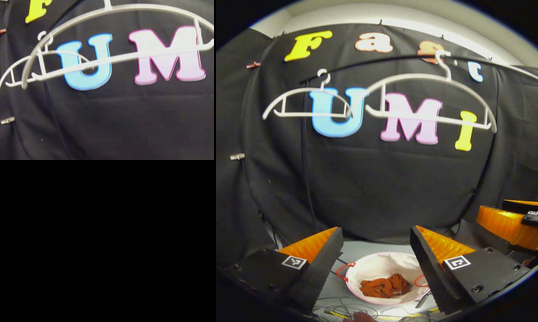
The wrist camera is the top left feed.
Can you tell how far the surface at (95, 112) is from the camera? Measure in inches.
It's roughly 32.2 inches from the lens.
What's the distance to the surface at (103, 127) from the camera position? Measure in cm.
Estimated at 81.2 centimeters.
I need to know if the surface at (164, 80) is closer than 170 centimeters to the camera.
Yes
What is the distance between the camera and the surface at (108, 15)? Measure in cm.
78.5 centimeters from the camera.
